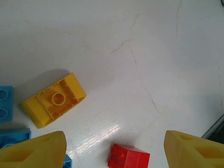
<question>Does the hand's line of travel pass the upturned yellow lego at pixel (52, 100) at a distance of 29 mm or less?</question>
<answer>no</answer>
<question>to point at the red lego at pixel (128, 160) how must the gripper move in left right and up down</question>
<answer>right 17 mm / down 90 mm</answer>
